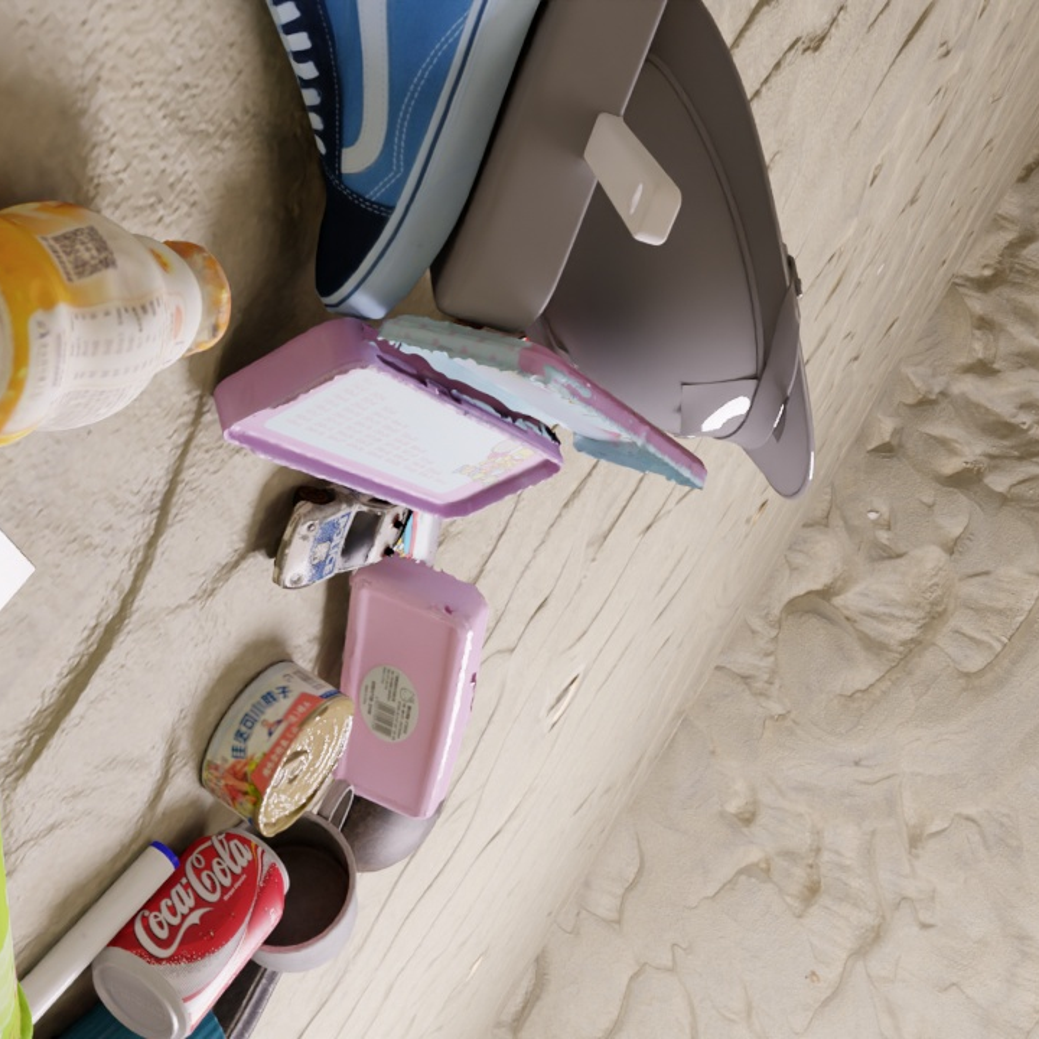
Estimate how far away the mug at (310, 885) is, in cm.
79.3
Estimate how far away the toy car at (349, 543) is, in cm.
65.0
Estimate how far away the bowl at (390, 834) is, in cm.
94.8
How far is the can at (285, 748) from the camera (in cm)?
71.2
